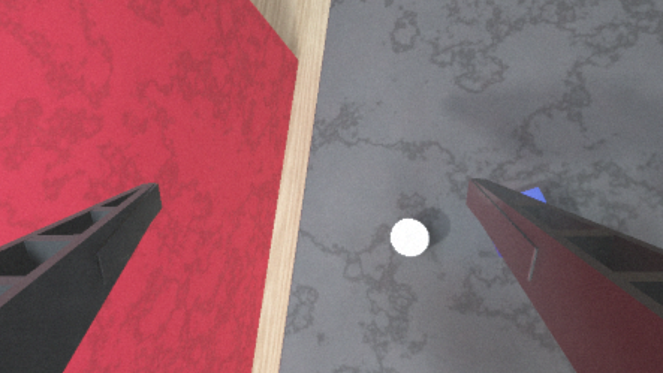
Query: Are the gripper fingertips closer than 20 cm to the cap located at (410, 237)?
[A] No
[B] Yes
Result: B
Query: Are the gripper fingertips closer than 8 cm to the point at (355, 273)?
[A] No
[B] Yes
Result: A
